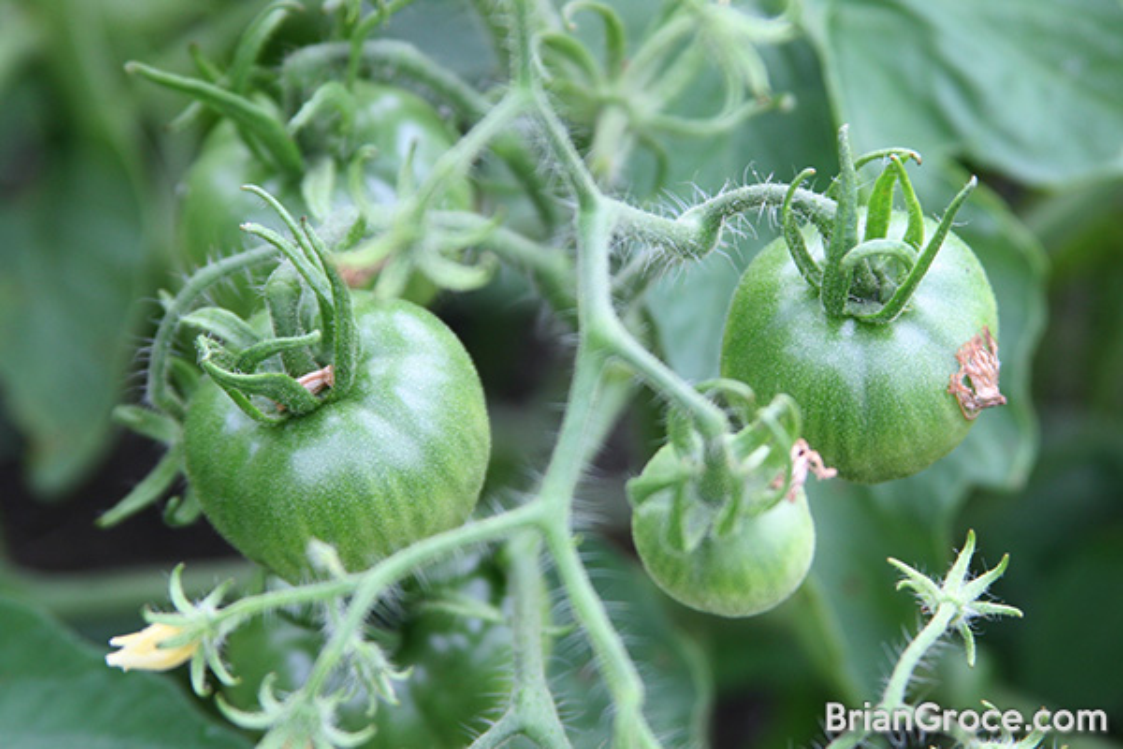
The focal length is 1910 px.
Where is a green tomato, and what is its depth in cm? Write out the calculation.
Pixel: (349, 452)
Opposite edges: (206, 515), (480, 388)
Size in the image = √((480 − 206)² + (515 − 388)²) = 302 px
Real size ≈ 4.8 cm
Distance = focal length × real size / size in the image = 1910 × 4.8 / 302 = 30.4 cm
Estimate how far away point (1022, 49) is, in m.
0.438
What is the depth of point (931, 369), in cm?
30.1
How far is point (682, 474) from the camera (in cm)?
29.6
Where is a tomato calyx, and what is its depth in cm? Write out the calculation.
Pixel: (292, 337)
Opposite edges: (268, 422), (311, 229)
Size in the image = √((311 − 268)² + (422 − 229)²) = 198 px
Real size ≈ 3.1 cm
Distance = focal length × real size / size in the image = 1910 × 3.1 / 198 = 29.9 cm
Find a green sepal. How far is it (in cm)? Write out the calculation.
Pixel: (841, 231)
Opposite edges: (833, 317), (846, 128)
Size in the image = √((846 − 833)² + (317 − 128)²) = 189 px
Real size ≈ 2.9 cm
Distance = focal length × real size / size in the image = 1910 × 2.9 / 189 = 29.3 cm
